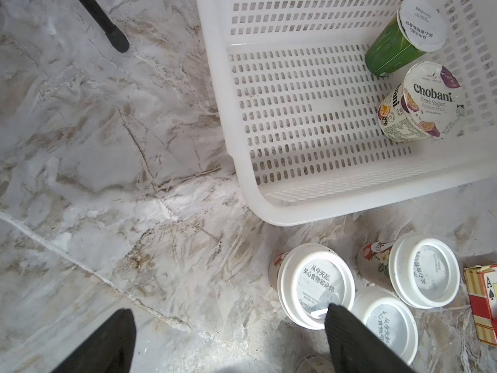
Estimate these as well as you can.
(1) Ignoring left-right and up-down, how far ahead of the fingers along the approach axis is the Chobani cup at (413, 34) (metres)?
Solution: 0.256
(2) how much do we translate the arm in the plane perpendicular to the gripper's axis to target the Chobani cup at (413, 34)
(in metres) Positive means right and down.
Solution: (0.214, -0.113)
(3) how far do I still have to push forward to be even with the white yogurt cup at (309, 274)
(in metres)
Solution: 0.094
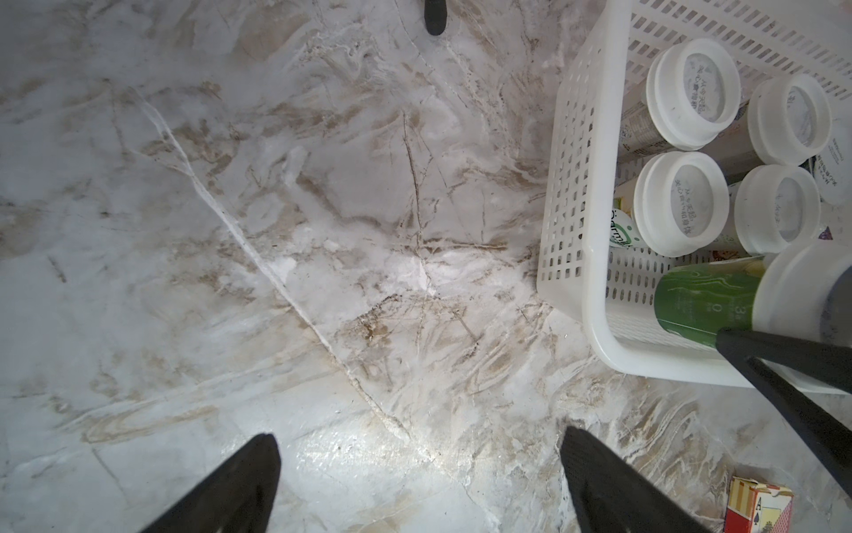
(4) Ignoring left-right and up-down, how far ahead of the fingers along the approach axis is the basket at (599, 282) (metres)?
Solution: 0.084
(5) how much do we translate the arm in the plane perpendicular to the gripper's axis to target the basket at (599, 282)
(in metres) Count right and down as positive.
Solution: (0.099, -0.010)
